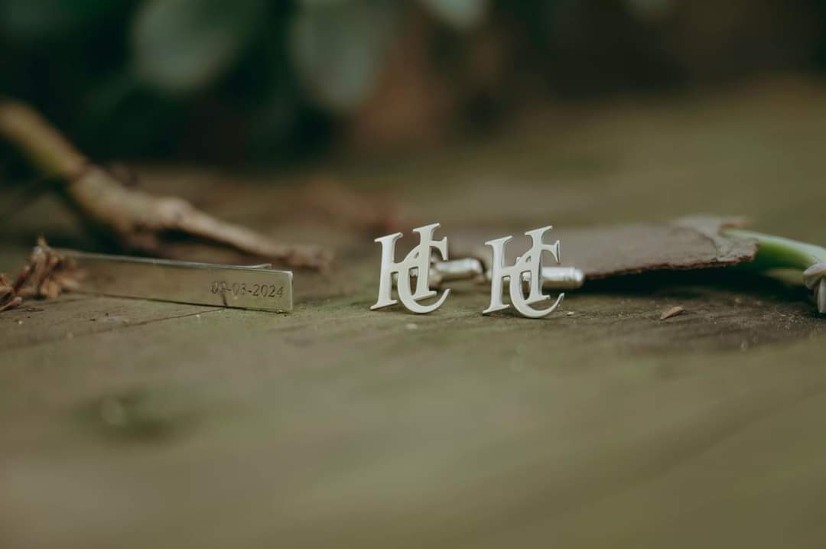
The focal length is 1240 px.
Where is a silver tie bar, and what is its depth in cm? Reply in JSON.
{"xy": [183, 280], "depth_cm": 25.2}
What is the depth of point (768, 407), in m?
0.19
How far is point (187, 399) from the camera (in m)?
0.20
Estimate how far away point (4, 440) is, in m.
0.19
